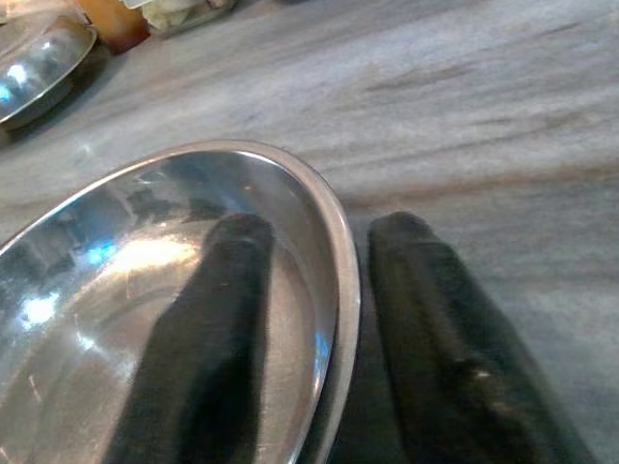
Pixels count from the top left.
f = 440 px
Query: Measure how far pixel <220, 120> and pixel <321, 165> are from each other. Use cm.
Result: 8.6 centimetres
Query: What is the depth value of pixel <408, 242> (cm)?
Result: 8.9 centimetres
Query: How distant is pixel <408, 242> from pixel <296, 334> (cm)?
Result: 4.8 centimetres
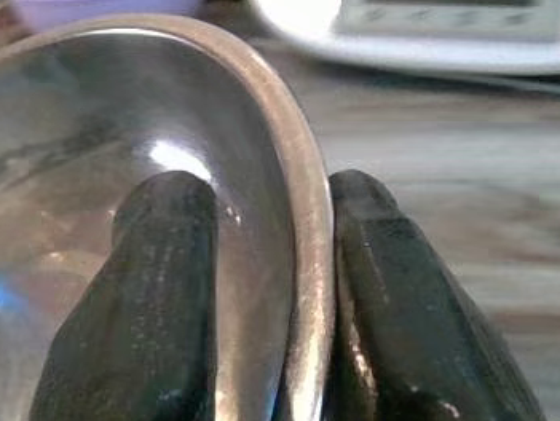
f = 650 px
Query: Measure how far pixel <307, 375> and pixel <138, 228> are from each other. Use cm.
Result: 2.6 centimetres
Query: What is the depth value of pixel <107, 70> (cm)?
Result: 15.0 centimetres
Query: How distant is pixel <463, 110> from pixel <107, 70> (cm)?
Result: 22.5 centimetres
